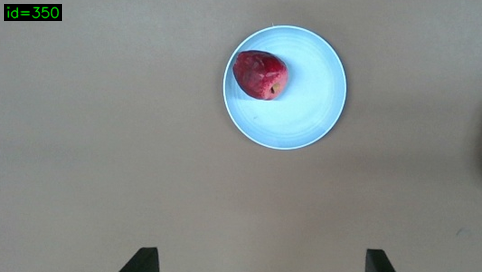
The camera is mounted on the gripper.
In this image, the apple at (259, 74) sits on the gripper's left.
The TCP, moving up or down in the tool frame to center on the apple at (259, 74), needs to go 12.2 centimeters up.
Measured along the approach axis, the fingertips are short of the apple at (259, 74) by 35.9 centimeters.
